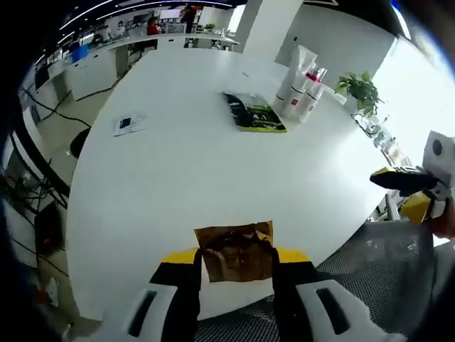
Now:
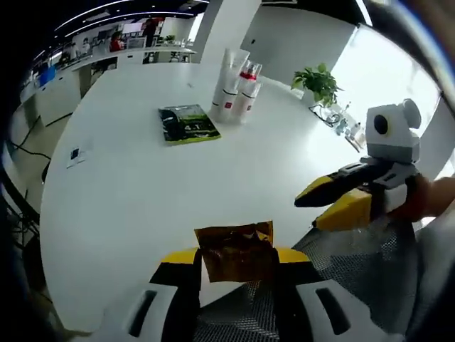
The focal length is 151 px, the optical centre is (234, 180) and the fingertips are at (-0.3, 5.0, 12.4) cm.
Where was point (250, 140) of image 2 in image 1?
[307, 139]
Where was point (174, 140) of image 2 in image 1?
[245, 126]
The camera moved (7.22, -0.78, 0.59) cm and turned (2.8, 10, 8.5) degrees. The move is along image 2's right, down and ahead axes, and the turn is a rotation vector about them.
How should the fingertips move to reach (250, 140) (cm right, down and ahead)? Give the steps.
Same point in image 1: (307, 139)
Lens distortion: too large to triangulate
Depth: about 34.2 cm
Right of the camera: about 3.7 cm
Down from the camera: about -9.2 cm
From the fingertips = (right, down, depth) - fingertips = (3.7, -9.2, 34.2) - (-0.3, 5.0, 12.4) = (4.0, -14.2, 21.8) cm
Would closing now pinch that exact spot? no
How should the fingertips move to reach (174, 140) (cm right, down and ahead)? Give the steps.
Same point in image 1: (245, 126)
Lens distortion: too large to triangulate
Depth: about 26.3 cm
Right of the camera: about -11.4 cm
Down from the camera: about -7.6 cm
From the fingertips = (right, down, depth) - fingertips = (-11.4, -7.6, 26.3) - (-0.3, 5.0, 12.4) = (-11.1, -12.6, 13.9) cm
Would closing now pinch that exact spot? no
